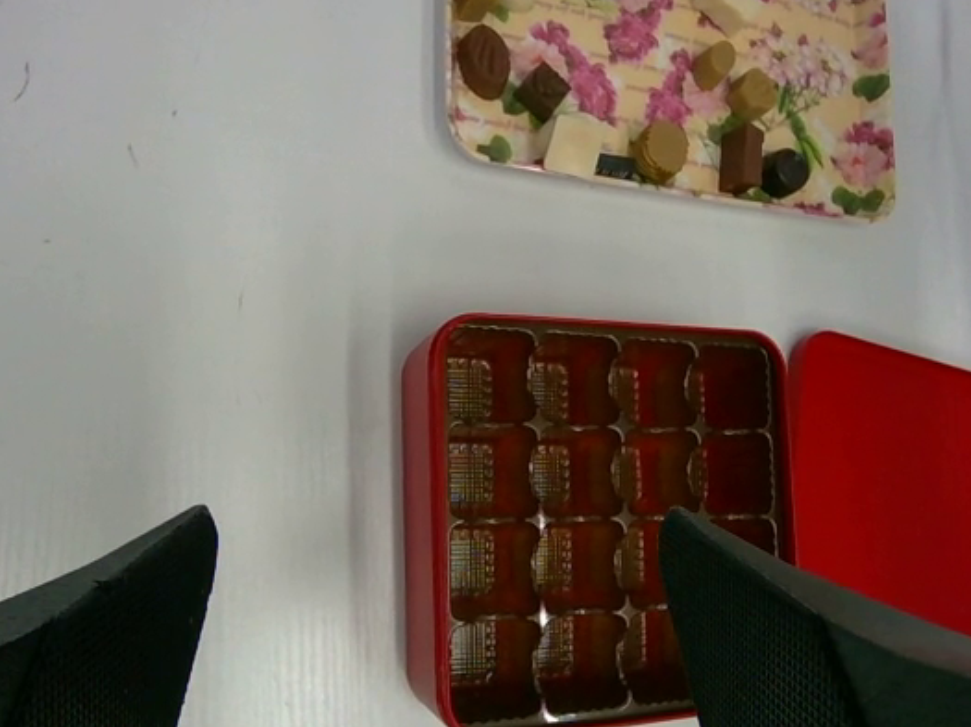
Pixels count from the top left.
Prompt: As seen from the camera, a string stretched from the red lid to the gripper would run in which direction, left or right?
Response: left

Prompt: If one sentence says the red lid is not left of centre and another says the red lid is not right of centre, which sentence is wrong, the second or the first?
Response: the second

